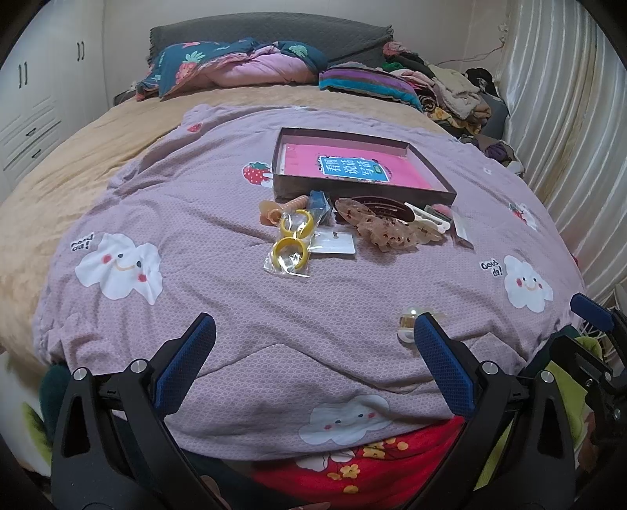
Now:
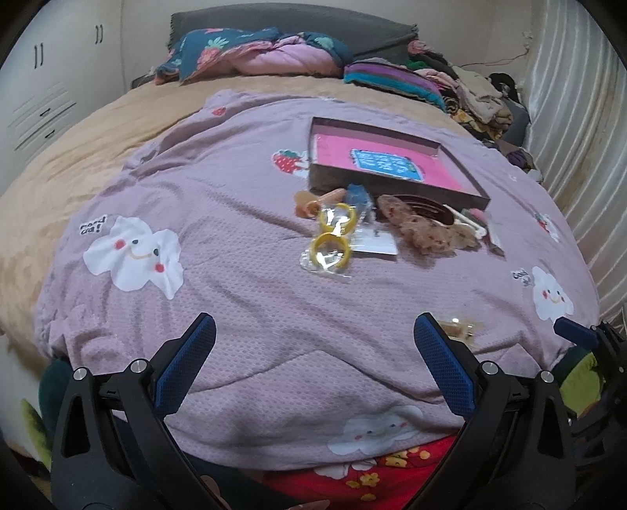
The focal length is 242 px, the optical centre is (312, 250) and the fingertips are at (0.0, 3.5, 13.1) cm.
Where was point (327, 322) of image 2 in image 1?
[286, 317]
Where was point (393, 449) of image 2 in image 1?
[366, 440]
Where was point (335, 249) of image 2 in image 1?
[296, 252]
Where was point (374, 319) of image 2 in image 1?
[330, 314]
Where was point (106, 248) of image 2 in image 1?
[94, 262]
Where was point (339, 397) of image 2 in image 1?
[300, 386]
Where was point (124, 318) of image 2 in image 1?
[112, 322]
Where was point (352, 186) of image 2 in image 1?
[313, 192]
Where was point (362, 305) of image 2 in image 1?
[319, 302]
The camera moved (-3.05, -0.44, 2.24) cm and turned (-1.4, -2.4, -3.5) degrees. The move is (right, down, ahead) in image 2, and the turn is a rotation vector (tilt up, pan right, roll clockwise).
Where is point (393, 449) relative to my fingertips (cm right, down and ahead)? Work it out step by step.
Same point in image 1: (366, 440)
Lens distortion: too large to triangulate
Depth by eye ≈ 18.1 cm
Right of the camera ≈ 8.6 cm
Down from the camera ≈ 21.3 cm
Offset = (right, down, depth) − fingertips = (8.6, 21.3, 18.1) − (0.0, 3.5, 13.1) = (8.6, 17.8, 5.0) cm
Between the fingers? no
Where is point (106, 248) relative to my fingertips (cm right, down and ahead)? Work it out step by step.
Same point in image 1: (94, 262)
Lens distortion: too large to triangulate
Depth by eye ≈ 19.9 cm
Right of the camera ≈ -23.5 cm
Down from the camera ≈ -0.2 cm
Offset = (right, down, depth) − fingertips = (-23.5, -0.2, 19.9) − (0.0, 3.5, 13.1) = (-23.5, -3.7, 6.8) cm
Between the fingers? no
